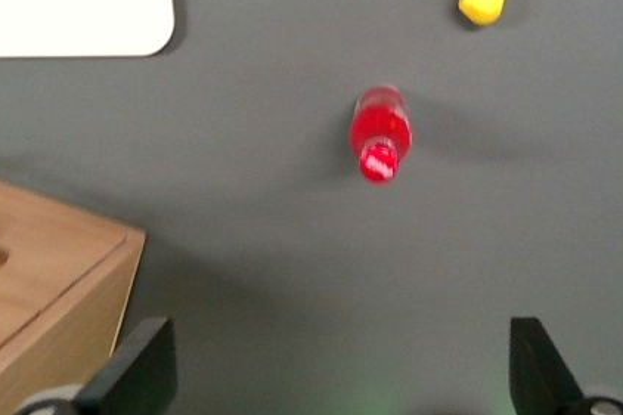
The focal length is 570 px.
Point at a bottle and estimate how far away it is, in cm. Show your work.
Pixel: (380, 136)
Opposite edges: (350, 134), (411, 134)
Apparent span = 411 − 350 = 61 px
Real span ≈ 4.9 cm
Depth = focal length × real span ÷ apparent span = 570 × 4.9 ÷ 61 = 45.8 cm
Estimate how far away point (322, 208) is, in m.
0.598
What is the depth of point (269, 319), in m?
0.631
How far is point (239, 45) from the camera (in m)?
0.558
